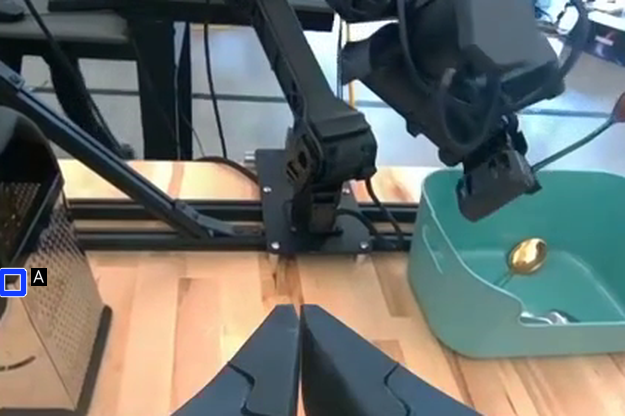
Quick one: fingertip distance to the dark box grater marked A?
About 9.9 inches.
